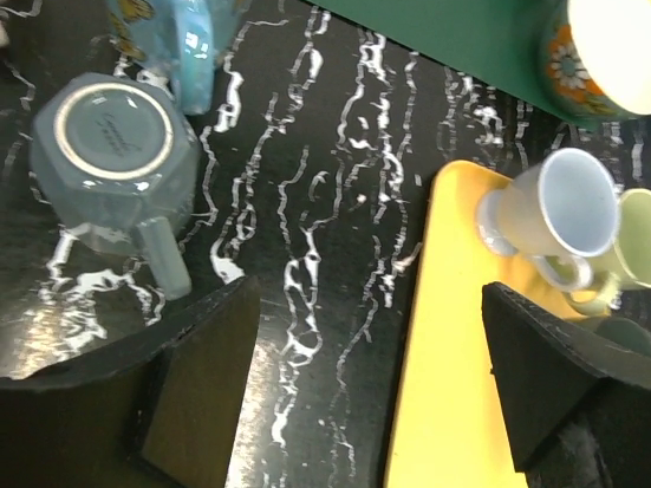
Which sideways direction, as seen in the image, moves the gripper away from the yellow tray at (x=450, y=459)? left
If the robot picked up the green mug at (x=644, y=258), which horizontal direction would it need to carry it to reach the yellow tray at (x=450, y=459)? left
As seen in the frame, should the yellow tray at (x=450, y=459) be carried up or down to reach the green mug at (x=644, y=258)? up
